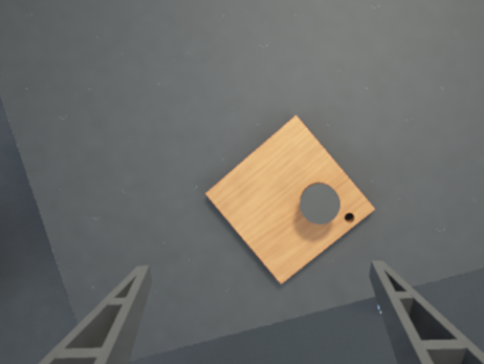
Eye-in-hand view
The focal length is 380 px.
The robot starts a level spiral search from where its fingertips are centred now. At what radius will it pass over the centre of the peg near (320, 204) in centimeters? 4 centimeters
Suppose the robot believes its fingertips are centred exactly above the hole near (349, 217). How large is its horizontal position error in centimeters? 8 centimeters
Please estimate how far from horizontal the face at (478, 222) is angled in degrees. 0°
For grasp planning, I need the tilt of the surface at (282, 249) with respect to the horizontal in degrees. 0°
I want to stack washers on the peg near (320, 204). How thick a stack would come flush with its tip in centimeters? 4 centimeters
